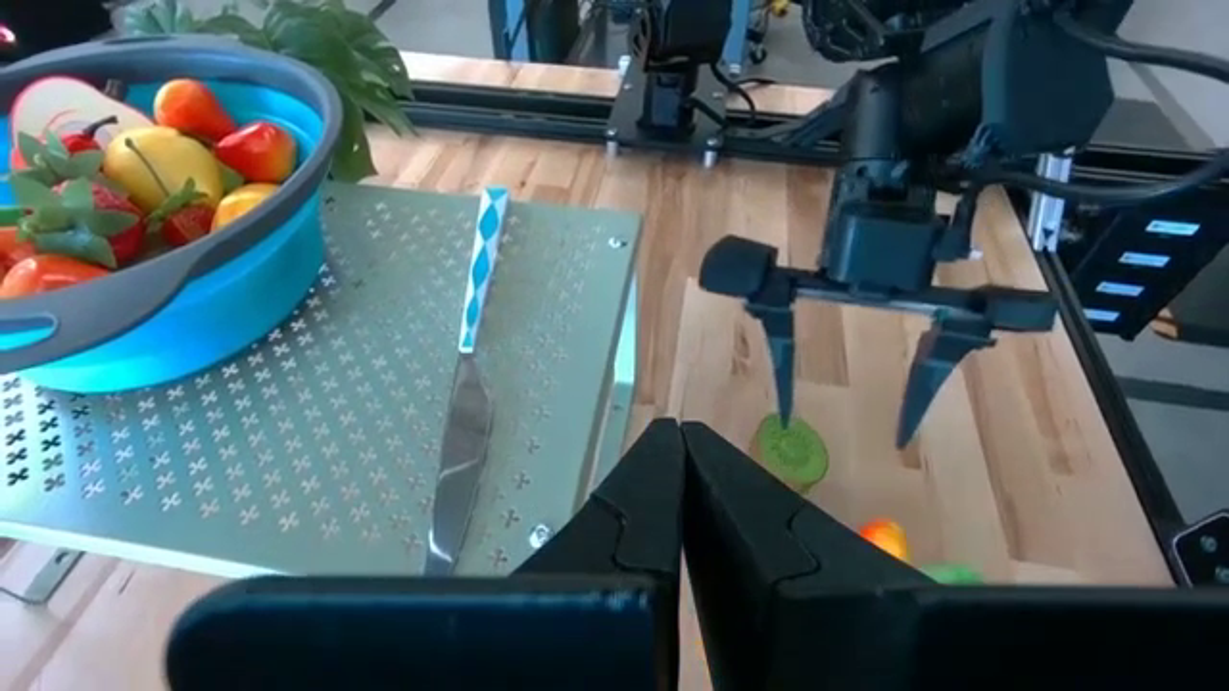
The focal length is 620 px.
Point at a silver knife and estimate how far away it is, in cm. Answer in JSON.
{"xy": [471, 411], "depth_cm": 25.7}
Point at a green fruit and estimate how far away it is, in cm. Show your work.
Position in the image: (792, 448)
Endpoints: (763, 421), (821, 479)
Apparent size = sqrt((821 - 763)^2 + (479 - 421)^2) = 82 px
True size: about 5.0 cm
Distance = focal length * true size / apparent size = 620 * 5.0 / 82 = 37.8 cm
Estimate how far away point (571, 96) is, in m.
0.735
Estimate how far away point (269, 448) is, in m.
0.247
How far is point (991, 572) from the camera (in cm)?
36.8
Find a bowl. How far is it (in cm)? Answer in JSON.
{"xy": [121, 333], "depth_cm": 18.3}
